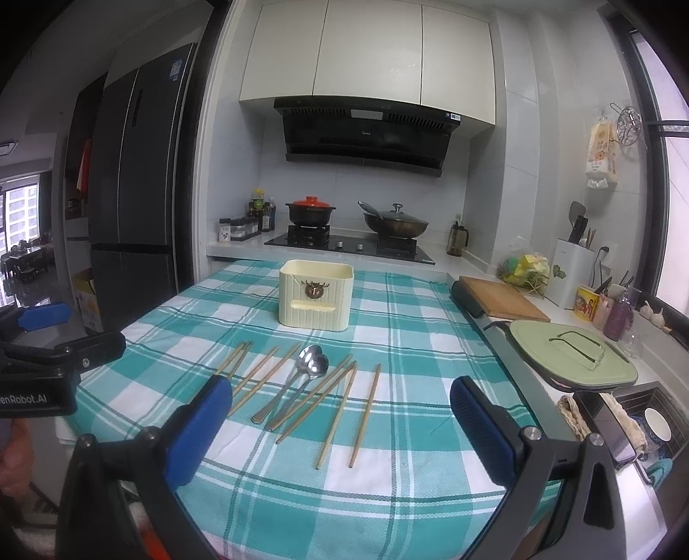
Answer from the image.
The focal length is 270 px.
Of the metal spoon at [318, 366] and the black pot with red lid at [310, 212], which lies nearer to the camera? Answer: The metal spoon is closer.
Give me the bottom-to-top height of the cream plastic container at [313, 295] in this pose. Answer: It's 11.8 cm tall.
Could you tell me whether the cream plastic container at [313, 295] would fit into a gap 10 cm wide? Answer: no
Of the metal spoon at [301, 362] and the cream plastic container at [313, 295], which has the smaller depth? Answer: The metal spoon, by the look of it.
